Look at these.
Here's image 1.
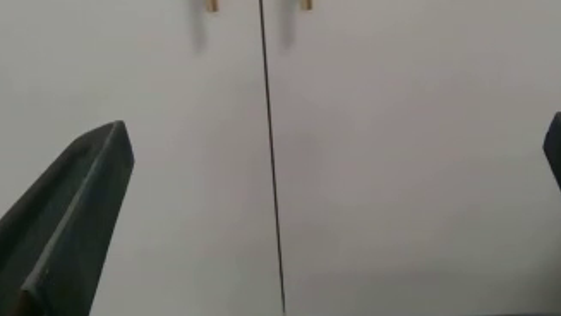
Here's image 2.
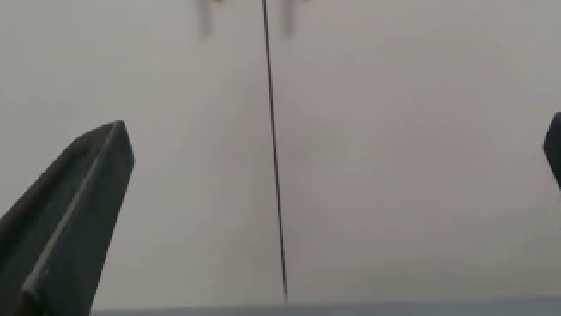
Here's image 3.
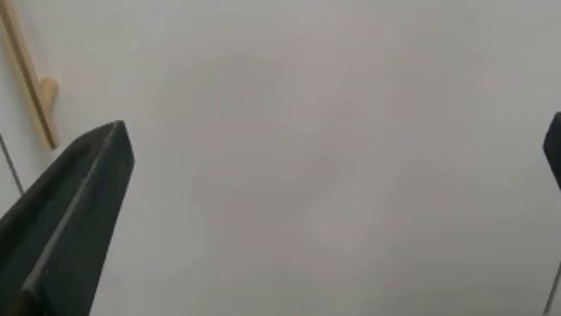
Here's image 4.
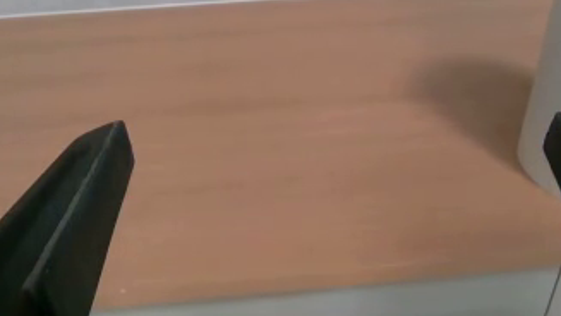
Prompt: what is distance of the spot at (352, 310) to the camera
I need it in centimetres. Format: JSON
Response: {"result_cm": 44.0}

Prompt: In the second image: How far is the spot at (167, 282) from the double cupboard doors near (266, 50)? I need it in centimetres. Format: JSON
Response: {"result_cm": 38.7}

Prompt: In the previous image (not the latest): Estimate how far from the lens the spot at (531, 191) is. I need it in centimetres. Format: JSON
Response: {"result_cm": 41.1}

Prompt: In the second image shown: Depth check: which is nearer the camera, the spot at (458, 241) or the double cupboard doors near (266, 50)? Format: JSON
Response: {"result": "double cupboard doors near (266, 50)"}

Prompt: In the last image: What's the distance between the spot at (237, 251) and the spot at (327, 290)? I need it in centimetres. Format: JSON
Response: {"result_cm": 7.6}

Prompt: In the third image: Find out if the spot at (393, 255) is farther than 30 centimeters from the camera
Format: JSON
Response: {"result": true}

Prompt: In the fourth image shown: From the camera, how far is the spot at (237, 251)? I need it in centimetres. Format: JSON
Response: {"result_cm": 44.1}

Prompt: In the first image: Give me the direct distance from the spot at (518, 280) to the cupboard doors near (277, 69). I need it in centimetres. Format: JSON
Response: {"result_cm": 46.4}

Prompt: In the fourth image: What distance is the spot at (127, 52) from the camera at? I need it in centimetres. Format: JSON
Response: {"result_cm": 75.8}

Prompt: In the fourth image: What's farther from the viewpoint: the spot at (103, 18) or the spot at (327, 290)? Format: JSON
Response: {"result": "spot at (103, 18)"}

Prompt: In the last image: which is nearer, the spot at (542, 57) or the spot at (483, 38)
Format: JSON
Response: {"result": "spot at (542, 57)"}

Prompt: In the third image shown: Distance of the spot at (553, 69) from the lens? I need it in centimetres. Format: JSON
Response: {"result_cm": 34.9}

